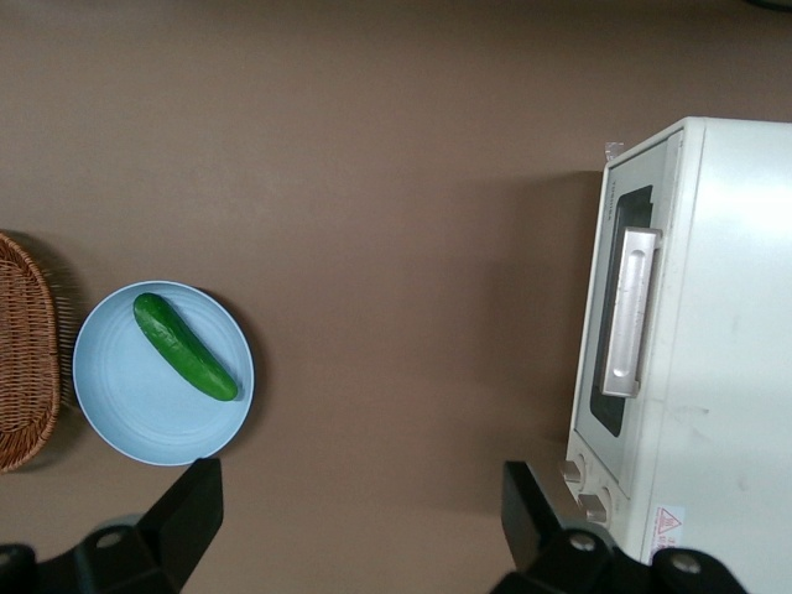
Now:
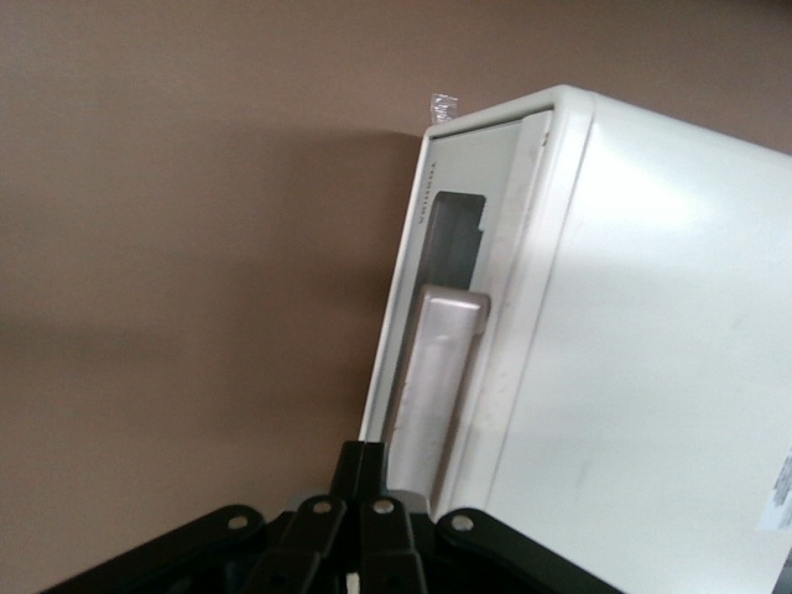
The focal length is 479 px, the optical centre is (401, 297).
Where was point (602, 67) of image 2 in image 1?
[732, 102]
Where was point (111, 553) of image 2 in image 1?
[415, 460]
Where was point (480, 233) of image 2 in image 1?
[651, 205]
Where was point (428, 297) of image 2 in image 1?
[627, 232]
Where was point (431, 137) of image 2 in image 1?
[609, 168]
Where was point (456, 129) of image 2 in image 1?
[626, 158]
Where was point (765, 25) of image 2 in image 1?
out of view
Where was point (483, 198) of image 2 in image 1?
[650, 186]
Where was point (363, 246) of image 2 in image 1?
[568, 246]
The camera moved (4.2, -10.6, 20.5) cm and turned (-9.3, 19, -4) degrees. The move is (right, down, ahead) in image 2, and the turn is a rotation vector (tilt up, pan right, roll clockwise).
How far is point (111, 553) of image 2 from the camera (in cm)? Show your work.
Match in image 1: (415, 460)
Lens distortion: small
Corrected for the turn = (415, 460) rotated by (9.3, -19, 4) degrees = (245, 377)
Parallax in y = 377 - 553 = -176 px
Pixels from centre = 377 - 297 = 80 px
Depth = (focal length * move down - pixels from centre * move ahead) / parallax = (479 * (-10.6) - 80 * 20.5) / (-176) = (-5077.4 - 1640) / (-176) = -6717.4 / (-176) = 38.2 cm
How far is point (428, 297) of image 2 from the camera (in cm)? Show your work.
Match in image 1: (627, 232)
Lens distortion: small
Corrected for the turn = (627, 232) rotated by (9.3, -19, 4) degrees = (464, 170)
Parallax in y = 170 - 297 = -127 px
Pixels from centre = 170 - 297 = -127 px
Depth = (focal length * move down - pixels from centre * move ahead) / parallax = (479 * (-10.6) - (-127) * 20.5) / (-127) = (-5077.4 - (-2603.5)) / (-127) = -2473.9 / (-127) = 19.5 cm
